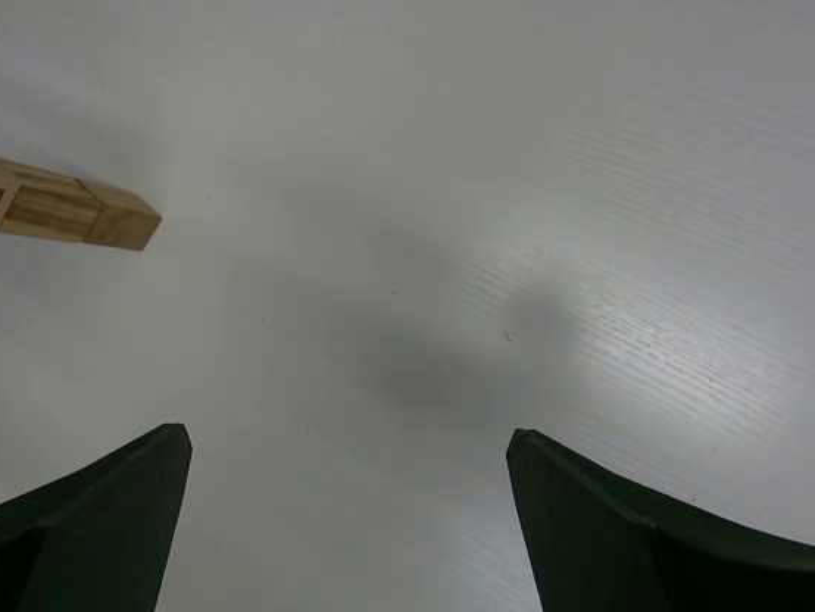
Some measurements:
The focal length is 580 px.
* **lens-to-tower near column 21, row 202 distance:** 30.1 centimetres.
* **L/R offset from the gripper to the tower near column 21, row 202:** Left: 17.1 centimetres.
